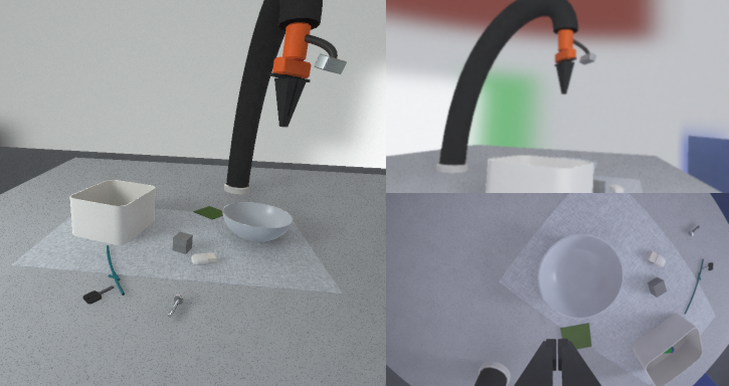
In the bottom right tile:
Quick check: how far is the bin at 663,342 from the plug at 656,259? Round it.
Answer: 19 centimeters
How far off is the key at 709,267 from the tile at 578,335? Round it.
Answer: 41 centimeters
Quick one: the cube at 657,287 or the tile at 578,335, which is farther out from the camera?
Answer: the tile
